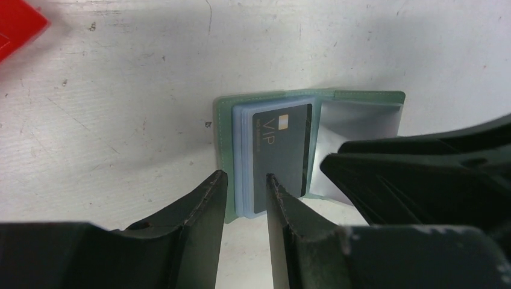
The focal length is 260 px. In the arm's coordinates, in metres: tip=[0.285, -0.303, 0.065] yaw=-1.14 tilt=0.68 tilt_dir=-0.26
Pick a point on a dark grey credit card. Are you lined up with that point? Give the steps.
Dark grey credit card: pixel (281, 126)
Going straight down, the gripper lands at: (214, 146)
Offset right in the image ≈ 0.048 m
Offset up in the image ≈ 0.013 m
Image right, in the arm's axes = (cos(yaw), sin(yaw)) = (cos(-1.14), sin(-1.14)) = (0.418, -0.909)
Image up, in the arm's axes = (-sin(yaw), cos(yaw)) = (0.909, 0.418)
Move = offset right × image right + offset up × image up = 0.048 × (0.418, -0.909) + 0.013 × (0.909, 0.418) = (0.032, -0.038) m
Target = tip + move = (0.285, -0.303) + (0.032, -0.038) = (0.317, -0.341) m
Distance to move = √(0.032² + (-0.038)²) = 0.050 m
Lined up (within 0.02 m)? 0.050 ≥ 0.02, so no
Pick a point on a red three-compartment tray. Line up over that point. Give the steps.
Red three-compartment tray: pixel (23, 23)
Going straight down, the gripper lands at: (214, 146)
Offset right in the image ≈ -0.086 m
Offset up in the image ≈ 0.079 m
Image right, in the arm's axes = (cos(yaw), sin(yaw)) = (cos(-1.14), sin(-1.14)) = (0.418, -0.909)
Image up, in the arm's axes = (-sin(yaw), cos(yaw)) = (0.909, 0.418)
Move = offset right × image right + offset up × image up = -0.086 × (0.418, -0.909) + 0.079 × (0.909, 0.418) = (0.036, 0.111) m
Target = tip + move = (0.285, -0.303) + (0.036, 0.111) = (0.321, -0.192) m
Distance to move = √(0.036² + 0.111²) = 0.117 m
Lined up already (within 0.02 m)? 0.117 ≥ 0.02, so no
